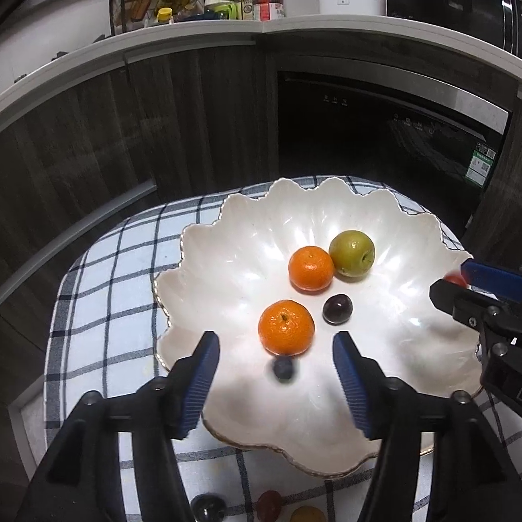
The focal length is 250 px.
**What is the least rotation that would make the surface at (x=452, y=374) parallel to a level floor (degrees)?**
around 65°

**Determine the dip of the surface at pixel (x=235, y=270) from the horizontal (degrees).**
around 42°

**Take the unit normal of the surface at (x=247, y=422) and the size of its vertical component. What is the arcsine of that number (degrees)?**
around 32°

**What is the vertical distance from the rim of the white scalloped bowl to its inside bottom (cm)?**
around 5.8 centimeters

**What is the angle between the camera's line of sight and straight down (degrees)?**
around 43°

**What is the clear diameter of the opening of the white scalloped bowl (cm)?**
around 26.5 centimeters

